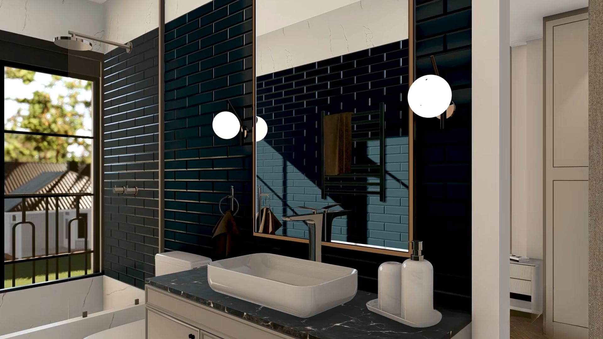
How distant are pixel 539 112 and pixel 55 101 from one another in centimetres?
446

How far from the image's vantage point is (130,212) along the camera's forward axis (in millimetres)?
2984

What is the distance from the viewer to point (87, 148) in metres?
2.64

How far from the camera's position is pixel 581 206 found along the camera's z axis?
3398 mm

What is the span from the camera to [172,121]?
2836 mm

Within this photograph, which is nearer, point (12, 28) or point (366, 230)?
point (366, 230)

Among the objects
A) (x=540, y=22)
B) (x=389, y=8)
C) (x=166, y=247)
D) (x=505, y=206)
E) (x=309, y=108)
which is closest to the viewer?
(x=505, y=206)

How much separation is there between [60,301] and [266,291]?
192cm

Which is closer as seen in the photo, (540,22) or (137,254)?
(137,254)

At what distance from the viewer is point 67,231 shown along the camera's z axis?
2520mm

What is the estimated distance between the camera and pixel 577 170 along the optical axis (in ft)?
11.2

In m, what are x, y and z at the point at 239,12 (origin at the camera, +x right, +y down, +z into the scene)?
(-0.39, -0.99, 2.34)

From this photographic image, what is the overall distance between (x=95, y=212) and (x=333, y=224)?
188 centimetres

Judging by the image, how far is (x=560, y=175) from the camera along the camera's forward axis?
3514 mm

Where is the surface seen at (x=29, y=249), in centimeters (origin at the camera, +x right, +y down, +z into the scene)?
(-174, 51, 237)

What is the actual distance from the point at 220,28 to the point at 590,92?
82.6 inches

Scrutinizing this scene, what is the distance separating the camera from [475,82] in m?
1.37

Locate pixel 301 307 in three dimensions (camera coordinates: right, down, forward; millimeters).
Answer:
(-2, 470, 1264)

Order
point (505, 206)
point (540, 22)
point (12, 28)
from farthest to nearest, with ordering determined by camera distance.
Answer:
1. point (540, 22)
2. point (12, 28)
3. point (505, 206)

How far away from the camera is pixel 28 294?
7.74 feet

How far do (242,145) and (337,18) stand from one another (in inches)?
37.3

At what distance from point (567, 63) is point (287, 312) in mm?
3674
